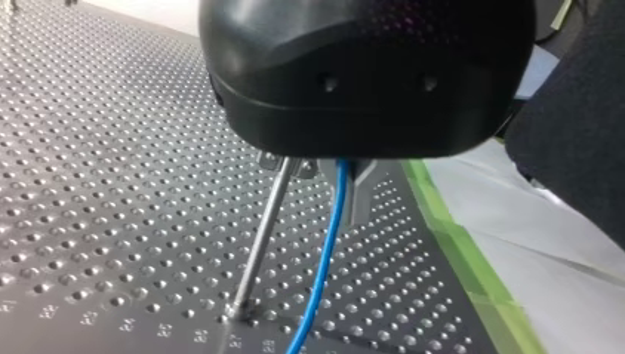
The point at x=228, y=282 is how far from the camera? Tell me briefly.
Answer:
Roughly 29.9 cm from the viewpoint.
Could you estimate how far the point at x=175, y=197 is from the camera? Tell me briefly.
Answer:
The point at x=175, y=197 sits about 36.4 cm away.
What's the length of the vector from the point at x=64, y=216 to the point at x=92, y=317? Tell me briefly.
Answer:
Approximately 9.5 cm.
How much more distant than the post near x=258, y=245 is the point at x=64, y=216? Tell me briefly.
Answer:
By about 5.3 cm.
